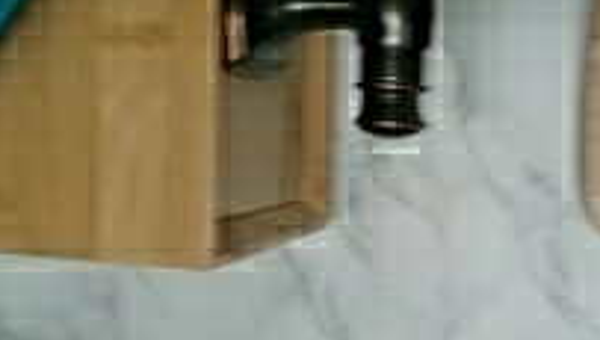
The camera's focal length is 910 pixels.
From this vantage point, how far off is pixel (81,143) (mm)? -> 280
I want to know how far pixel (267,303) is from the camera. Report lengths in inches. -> 16
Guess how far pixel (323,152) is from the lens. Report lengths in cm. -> 38
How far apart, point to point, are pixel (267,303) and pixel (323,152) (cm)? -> 8
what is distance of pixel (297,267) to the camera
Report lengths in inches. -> 16
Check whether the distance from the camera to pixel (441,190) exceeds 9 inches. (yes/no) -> Yes
